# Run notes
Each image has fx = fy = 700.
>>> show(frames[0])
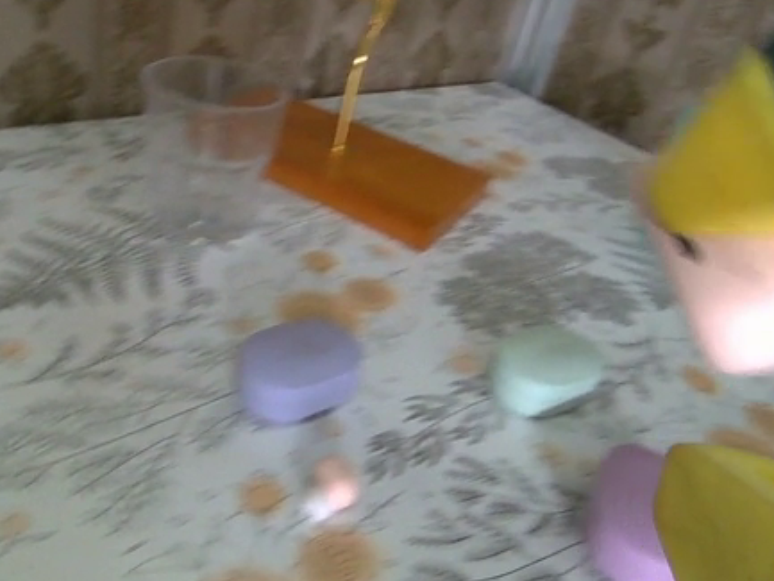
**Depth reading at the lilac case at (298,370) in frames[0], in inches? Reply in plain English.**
Depth: 11.7 inches.

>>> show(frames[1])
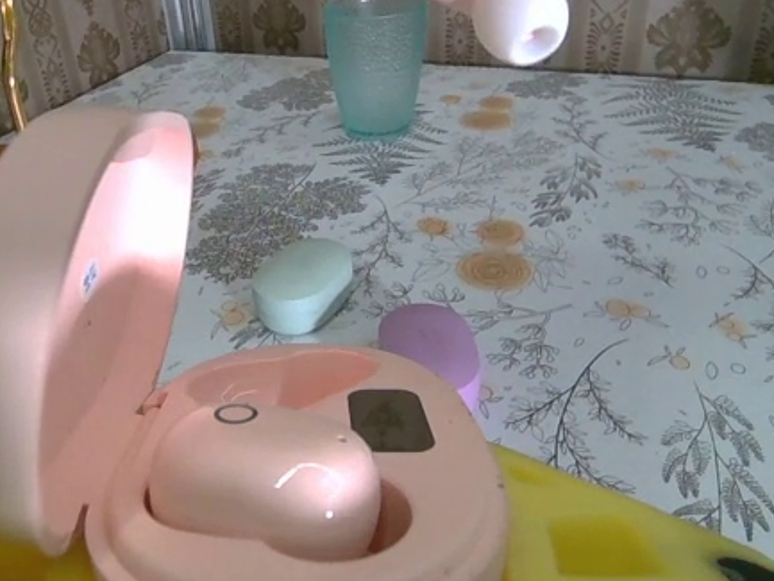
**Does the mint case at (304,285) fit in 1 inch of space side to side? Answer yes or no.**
No.

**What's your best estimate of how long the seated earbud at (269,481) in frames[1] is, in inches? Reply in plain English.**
Estimated 0.8 inches.

